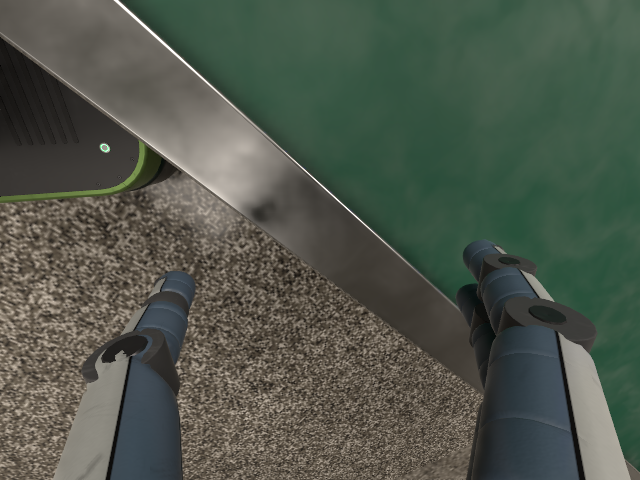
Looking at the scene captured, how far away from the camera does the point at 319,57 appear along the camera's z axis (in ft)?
0.474

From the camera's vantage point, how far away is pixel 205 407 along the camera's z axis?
118.0cm

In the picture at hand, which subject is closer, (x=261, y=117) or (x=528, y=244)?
(x=261, y=117)

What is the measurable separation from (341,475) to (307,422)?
1.799 feet

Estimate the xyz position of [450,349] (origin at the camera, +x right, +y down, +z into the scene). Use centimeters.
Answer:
(11.7, 9.9, 22.4)

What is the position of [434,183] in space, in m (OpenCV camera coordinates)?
(0.083, -0.041, 0.181)

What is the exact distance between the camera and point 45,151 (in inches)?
21.25

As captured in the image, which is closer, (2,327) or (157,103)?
(157,103)

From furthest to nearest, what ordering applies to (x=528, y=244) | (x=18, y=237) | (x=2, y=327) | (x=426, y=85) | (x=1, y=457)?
(x=1, y=457) > (x=2, y=327) > (x=18, y=237) > (x=528, y=244) > (x=426, y=85)

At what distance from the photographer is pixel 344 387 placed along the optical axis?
1.270m

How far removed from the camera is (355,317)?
113.1 cm

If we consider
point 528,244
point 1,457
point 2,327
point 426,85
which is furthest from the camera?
point 1,457

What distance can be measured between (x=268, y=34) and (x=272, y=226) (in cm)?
10.8

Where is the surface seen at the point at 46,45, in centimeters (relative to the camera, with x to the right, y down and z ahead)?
(-12.8, -9.1, 11.7)

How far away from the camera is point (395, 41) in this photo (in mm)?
147

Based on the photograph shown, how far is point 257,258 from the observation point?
966mm

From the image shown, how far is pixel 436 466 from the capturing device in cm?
163.7

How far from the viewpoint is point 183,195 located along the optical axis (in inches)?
33.48

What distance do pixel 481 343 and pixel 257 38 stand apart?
0.182 m

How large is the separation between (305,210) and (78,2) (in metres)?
0.143

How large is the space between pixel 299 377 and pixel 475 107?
4.255 feet

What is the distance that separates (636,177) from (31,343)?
5.290 feet

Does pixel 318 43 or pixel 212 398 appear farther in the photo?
pixel 212 398
